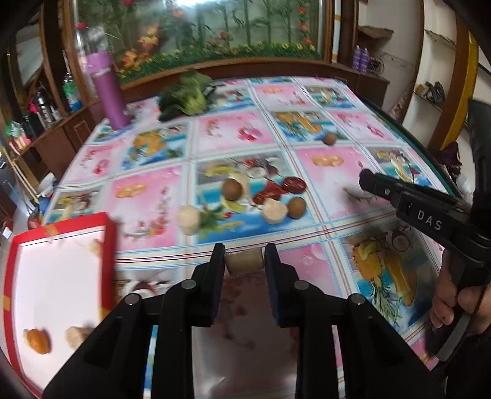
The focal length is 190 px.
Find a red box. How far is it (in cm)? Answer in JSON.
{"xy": [106, 245], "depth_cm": 15.9}
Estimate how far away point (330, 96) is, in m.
0.432
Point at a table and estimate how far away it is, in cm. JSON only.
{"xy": [322, 171], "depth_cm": 24.2}
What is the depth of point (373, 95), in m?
1.099
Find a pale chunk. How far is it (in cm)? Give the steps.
Pixel: (245, 261)
Edge pixels: (242, 250), (247, 273)
Span in the image = √((247 − 242)² + (273 − 250)²) = 24 px
Real span ≈ 1.5 cm
Distance from the camera = focal length × real span / span in the image = 190 × 1.5 / 24 = 11.9 cm
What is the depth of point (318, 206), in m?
0.207
